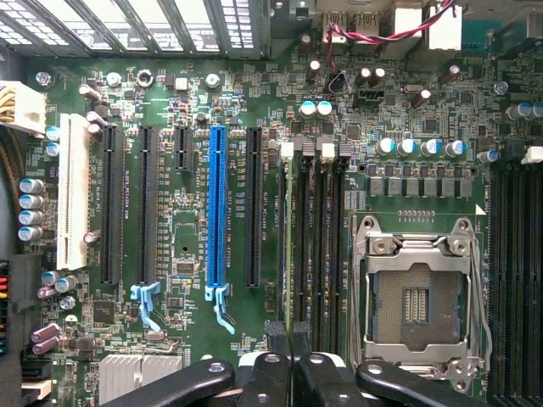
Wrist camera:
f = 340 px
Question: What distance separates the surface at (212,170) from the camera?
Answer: 7.4 in

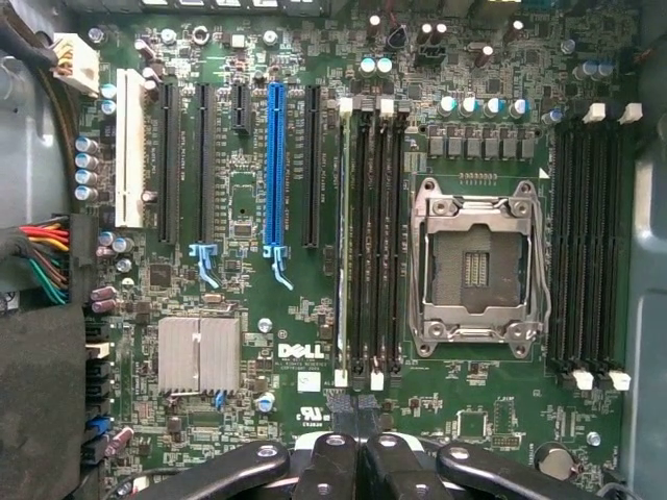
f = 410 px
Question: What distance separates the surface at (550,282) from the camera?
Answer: 9.4 in

